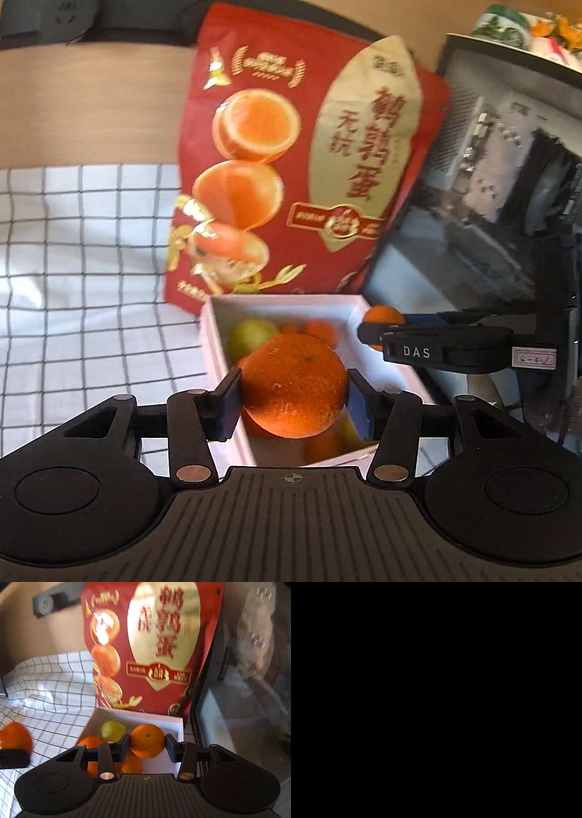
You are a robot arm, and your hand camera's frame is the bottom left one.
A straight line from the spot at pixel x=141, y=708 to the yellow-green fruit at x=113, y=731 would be 0.077 m long.
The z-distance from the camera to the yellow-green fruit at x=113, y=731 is 0.264 m.
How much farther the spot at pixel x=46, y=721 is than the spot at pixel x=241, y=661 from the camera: 0.130 m.
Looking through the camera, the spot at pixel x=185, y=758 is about 0.073 m away.
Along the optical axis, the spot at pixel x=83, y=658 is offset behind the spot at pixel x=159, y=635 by 0.153 m.
